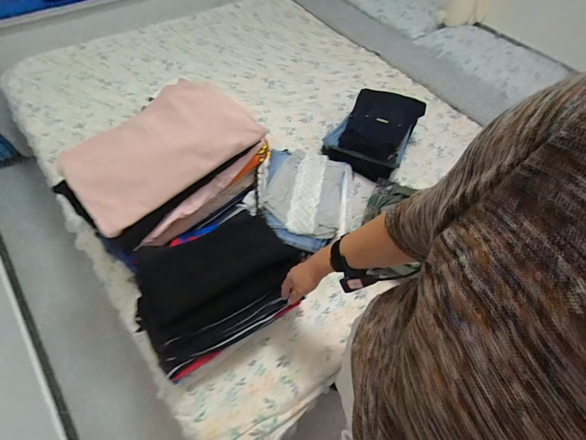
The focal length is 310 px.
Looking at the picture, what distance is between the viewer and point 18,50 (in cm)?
145.9

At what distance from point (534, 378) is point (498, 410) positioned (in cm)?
3.1

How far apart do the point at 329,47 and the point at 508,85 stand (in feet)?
2.768

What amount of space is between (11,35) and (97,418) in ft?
5.666

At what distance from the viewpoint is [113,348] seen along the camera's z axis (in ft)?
4.384

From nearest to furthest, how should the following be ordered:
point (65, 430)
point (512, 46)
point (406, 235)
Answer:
point (406, 235)
point (65, 430)
point (512, 46)

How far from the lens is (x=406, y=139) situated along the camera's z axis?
3.530ft

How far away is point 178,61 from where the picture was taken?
1.445 metres

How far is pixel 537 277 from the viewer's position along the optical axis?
17.4cm

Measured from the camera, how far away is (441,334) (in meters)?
0.217

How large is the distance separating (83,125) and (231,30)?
87.5 centimetres

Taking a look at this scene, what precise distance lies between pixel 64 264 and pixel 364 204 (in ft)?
5.268

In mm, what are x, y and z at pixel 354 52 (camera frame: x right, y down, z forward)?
(302, -825, 1523)

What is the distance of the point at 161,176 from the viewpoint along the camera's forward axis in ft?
2.499

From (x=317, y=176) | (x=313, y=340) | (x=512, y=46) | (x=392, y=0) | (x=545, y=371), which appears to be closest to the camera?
(x=545, y=371)

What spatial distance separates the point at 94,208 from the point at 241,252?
0.363m

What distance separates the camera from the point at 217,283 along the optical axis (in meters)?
0.653

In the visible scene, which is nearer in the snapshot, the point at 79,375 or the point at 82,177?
the point at 82,177

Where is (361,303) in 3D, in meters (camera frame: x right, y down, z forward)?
(0.199, 0.240, 0.892)

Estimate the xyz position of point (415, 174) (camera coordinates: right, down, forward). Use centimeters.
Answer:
(46.7, -17.3, 117.5)

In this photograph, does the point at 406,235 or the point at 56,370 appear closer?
the point at 406,235

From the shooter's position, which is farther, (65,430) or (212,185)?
(65,430)

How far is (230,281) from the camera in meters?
0.662
